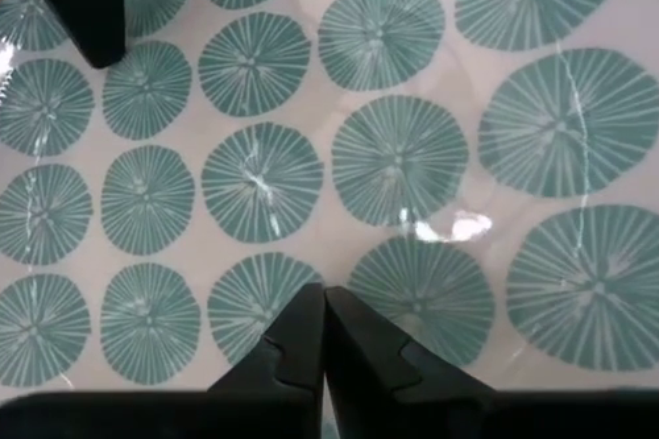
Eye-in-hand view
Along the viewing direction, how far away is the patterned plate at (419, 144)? 5 inches
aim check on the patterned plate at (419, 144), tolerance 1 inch no
